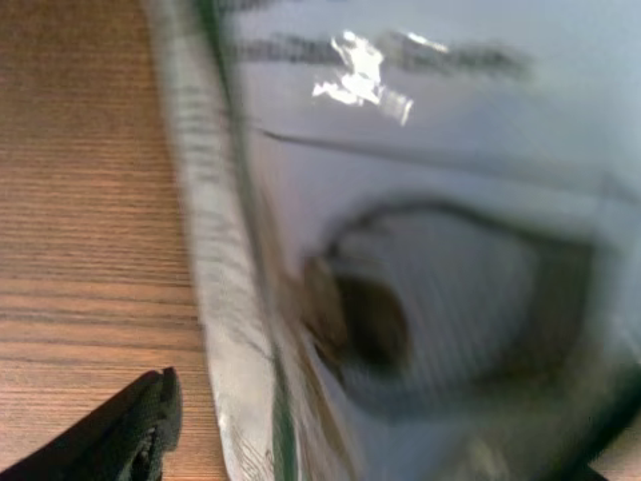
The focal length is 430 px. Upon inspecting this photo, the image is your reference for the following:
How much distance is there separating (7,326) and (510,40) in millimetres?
197

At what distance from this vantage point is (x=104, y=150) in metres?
0.137

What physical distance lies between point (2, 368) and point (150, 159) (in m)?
0.107

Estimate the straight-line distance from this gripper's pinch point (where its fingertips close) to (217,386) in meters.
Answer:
0.090

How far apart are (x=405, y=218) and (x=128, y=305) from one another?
4.12 inches

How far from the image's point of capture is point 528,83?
12.9 centimetres

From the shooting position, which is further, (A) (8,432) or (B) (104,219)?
(A) (8,432)

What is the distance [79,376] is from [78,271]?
46 mm

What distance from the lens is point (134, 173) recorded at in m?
0.140

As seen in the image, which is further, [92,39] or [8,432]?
[8,432]

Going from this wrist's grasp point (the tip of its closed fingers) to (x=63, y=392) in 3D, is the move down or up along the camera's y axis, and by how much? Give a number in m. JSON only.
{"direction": "down", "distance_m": 0.027}

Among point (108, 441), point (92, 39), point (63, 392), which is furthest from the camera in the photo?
point (63, 392)

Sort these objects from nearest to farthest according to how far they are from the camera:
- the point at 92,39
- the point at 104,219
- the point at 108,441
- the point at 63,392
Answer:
1. the point at 108,441
2. the point at 92,39
3. the point at 104,219
4. the point at 63,392

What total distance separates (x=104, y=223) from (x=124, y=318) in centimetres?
3.8

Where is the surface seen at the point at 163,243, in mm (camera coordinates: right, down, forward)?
(-55, 1, 150)

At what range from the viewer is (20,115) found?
0.131m

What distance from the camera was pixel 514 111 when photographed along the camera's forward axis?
13.4cm

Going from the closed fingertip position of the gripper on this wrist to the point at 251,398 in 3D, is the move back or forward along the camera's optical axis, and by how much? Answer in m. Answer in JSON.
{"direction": "forward", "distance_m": 0.077}

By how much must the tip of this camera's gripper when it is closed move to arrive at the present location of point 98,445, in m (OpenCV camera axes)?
(-0.030, -0.003, -0.030)

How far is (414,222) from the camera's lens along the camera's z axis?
0.146 m

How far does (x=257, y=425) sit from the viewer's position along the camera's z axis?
6.95 inches

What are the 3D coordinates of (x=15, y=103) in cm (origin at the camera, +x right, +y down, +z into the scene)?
(-9.5, -4.3, 13.0)

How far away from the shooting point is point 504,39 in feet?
0.410

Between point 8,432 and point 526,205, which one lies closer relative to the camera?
point 526,205

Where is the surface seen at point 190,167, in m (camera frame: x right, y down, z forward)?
(-0.043, -0.024, 0.141)

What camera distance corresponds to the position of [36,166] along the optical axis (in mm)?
137

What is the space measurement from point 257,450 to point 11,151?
14.7 cm
